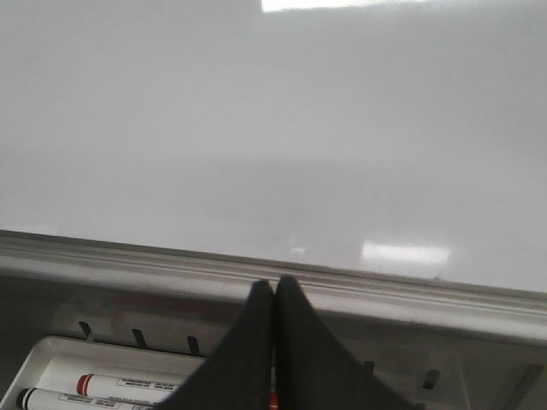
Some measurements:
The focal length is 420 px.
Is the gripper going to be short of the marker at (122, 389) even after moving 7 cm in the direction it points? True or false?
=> True
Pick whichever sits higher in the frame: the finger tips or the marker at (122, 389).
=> The finger tips
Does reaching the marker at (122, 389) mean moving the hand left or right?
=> Left
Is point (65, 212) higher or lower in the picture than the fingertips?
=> Higher
